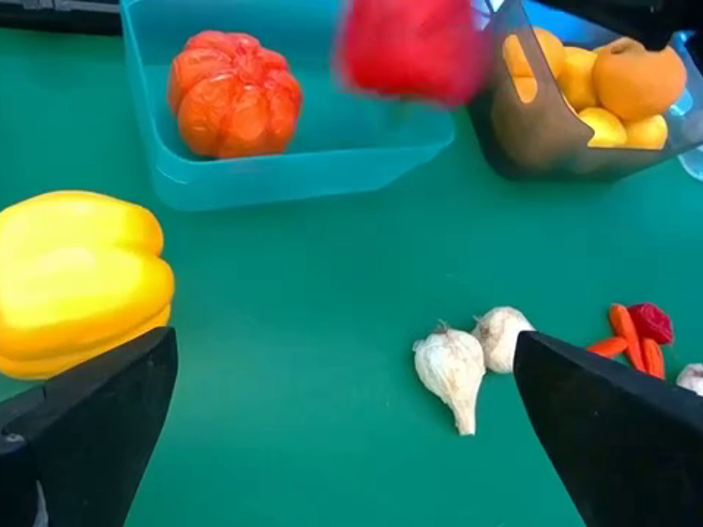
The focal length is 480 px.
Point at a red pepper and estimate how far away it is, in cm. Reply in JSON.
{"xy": [652, 321], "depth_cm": 36.9}
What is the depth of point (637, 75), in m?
0.372
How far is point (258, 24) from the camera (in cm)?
30.4
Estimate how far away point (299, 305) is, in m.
0.292
